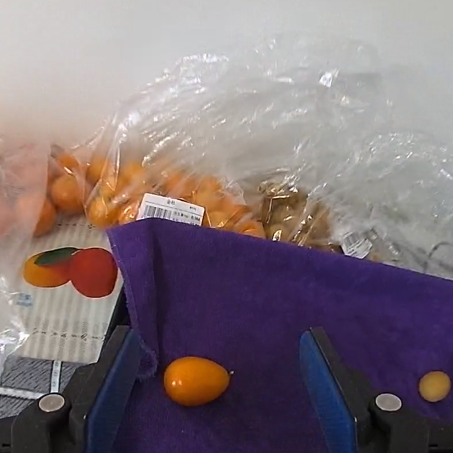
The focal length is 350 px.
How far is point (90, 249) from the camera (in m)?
0.297
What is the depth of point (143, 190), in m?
0.307
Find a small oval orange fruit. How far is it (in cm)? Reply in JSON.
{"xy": [195, 380], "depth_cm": 20.3}
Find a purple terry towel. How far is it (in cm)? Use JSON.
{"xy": [233, 300], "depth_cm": 28.1}
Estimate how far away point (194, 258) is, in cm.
28.3
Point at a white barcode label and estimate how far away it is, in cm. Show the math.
Pixel: (156, 206)
Edges: (140, 206), (204, 212)
Size in the image = sqrt((204 - 140)^2 + (212 - 206)^2) = 64 px
Real size ≈ 5.6 cm
Distance from the camera = focal length * real size / size in the image = 350 * 5.6 / 64 = 30.6 cm
